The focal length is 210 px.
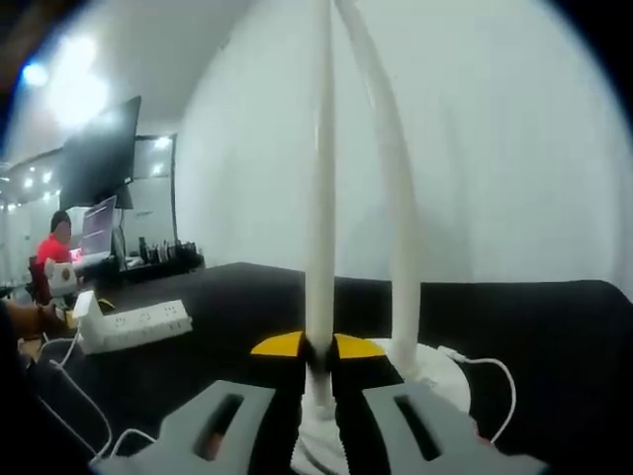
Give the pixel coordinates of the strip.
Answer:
(138, 326)

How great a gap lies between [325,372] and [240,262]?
0.82 m

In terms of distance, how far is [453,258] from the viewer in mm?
326

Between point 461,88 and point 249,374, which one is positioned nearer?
point 249,374

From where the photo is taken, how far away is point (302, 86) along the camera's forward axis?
1.672 ft

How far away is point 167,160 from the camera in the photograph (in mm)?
2141

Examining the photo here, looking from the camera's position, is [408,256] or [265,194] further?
[265,194]

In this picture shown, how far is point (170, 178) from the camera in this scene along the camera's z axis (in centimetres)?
218.7

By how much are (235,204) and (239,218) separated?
0.232 ft

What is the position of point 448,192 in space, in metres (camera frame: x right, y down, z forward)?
(0.234, -0.084, 0.318)

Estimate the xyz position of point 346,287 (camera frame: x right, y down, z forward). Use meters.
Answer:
(0.053, 0.092, 0.391)

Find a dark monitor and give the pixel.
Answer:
[100, 148]

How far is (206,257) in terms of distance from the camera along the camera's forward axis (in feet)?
4.24

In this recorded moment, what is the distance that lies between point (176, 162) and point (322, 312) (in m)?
2.77

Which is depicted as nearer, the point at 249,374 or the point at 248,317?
the point at 249,374

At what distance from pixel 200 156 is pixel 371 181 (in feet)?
4.35

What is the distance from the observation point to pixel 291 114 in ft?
1.82

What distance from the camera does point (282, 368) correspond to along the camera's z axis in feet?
0.24

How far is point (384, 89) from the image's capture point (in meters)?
0.10
